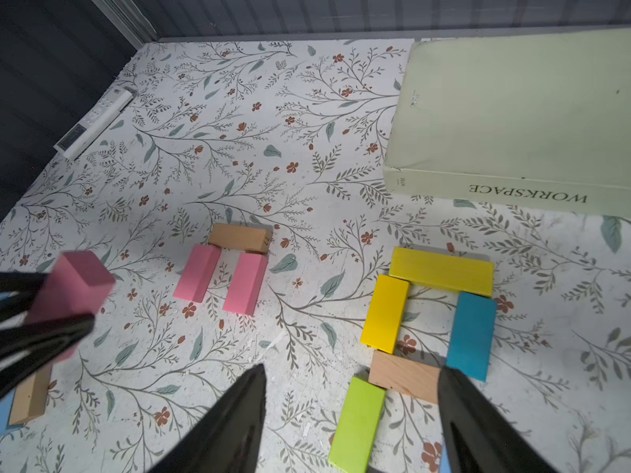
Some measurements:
Query: Which direction, up or down in its own view, must the hand go to point right at the pale green book located at (562, 114)?
Result: up
Query: Lateral offset, tool tip to the pale green book located at (562, 114), in inches? A rough figure will do. Digits only. Use signs: + is right.
Result: 7
Query: Robot self-check: advance 3 inches in gripper direction; still short of the pale green book located at (562, 114)?
Result: yep
